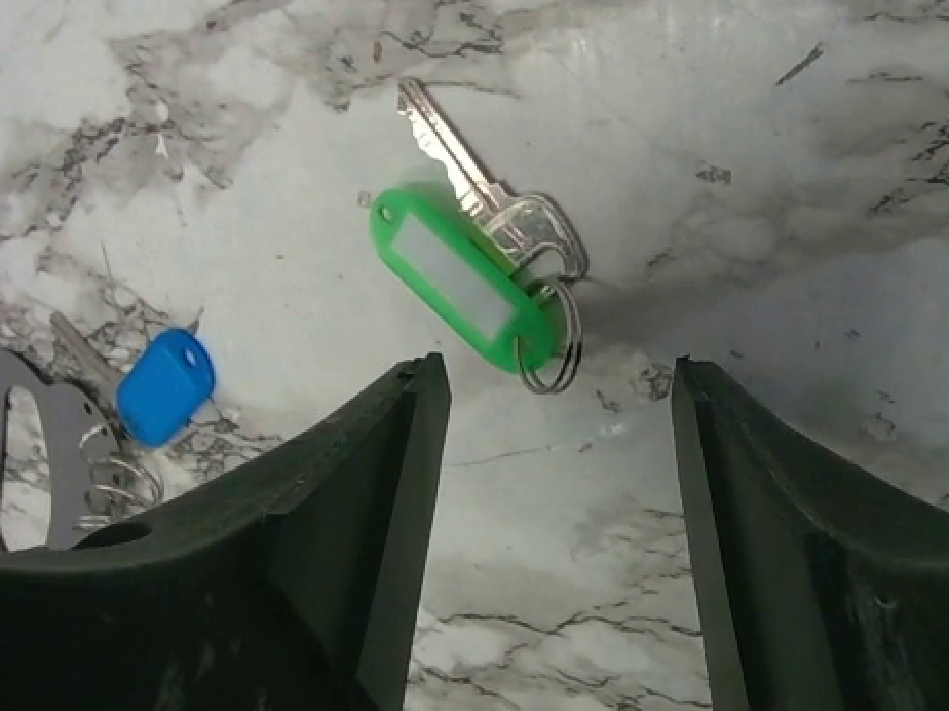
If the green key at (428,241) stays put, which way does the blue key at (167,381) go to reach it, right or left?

right

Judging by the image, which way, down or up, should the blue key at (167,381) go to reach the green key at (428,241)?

up

